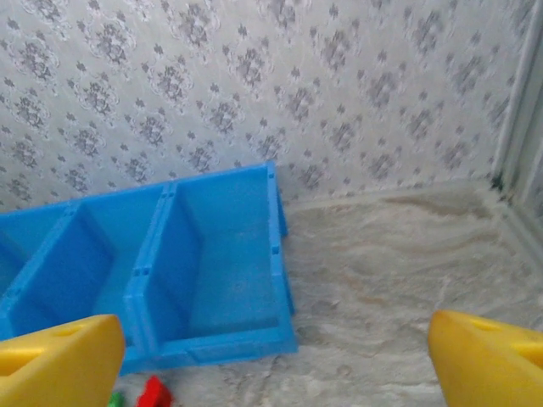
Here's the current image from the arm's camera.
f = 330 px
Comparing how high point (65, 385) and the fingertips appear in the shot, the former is lower.
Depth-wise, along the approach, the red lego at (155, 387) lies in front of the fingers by 15.4 centimeters.
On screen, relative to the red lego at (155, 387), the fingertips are higher.
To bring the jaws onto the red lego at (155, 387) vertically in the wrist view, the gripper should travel 24.0 centimeters down.
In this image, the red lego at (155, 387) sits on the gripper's left.
